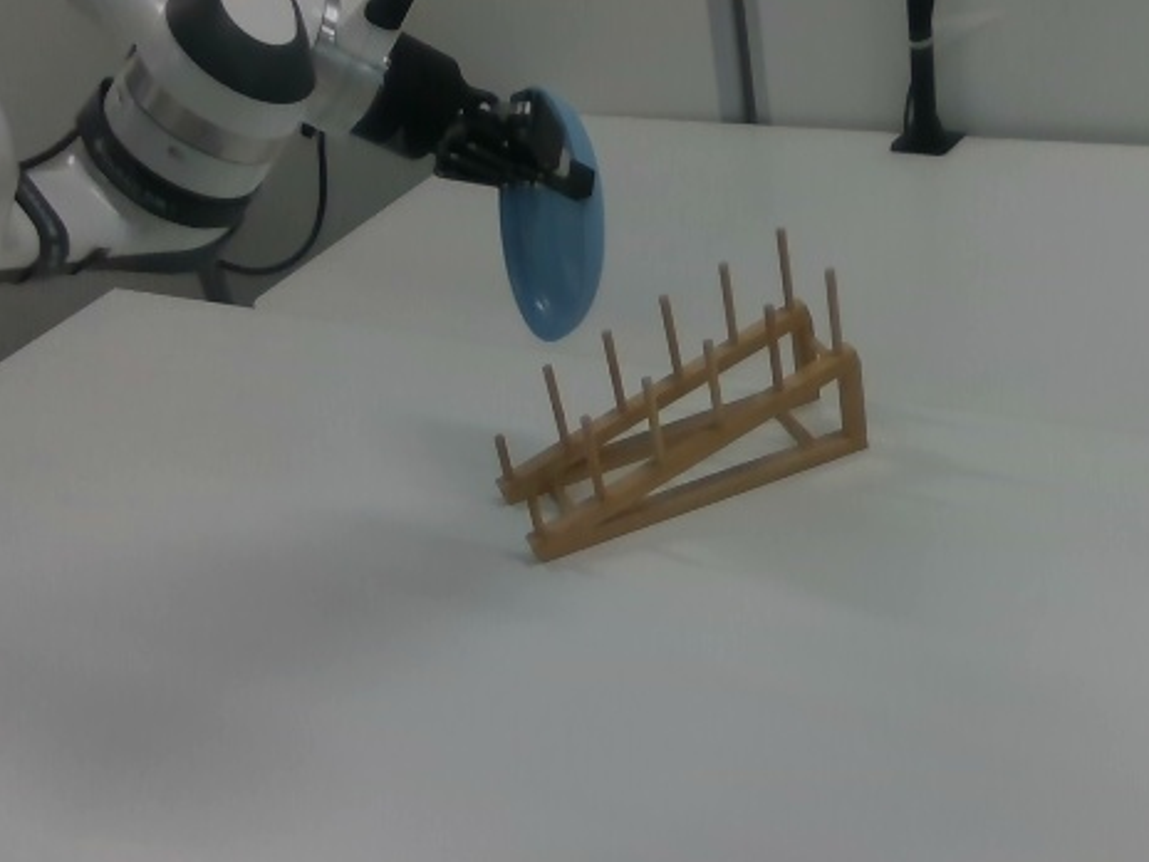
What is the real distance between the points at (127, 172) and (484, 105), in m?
0.243
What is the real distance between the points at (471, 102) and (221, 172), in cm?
19.5
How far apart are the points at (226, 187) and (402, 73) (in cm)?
15.4
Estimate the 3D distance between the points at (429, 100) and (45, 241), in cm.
27.3
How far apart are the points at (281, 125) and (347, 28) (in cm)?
10.6
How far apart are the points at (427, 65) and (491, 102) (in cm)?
4.9
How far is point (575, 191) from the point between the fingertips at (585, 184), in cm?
0.9
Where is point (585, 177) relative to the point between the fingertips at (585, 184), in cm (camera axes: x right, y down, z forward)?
0.2, -0.2, -2.0
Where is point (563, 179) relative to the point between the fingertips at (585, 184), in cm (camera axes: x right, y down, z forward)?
-1.4, 0.1, -2.4
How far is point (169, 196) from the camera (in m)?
0.863
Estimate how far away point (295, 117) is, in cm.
86.4
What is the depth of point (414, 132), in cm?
98.5
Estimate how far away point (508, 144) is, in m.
1.030
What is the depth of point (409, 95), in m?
0.971
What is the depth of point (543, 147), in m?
1.020
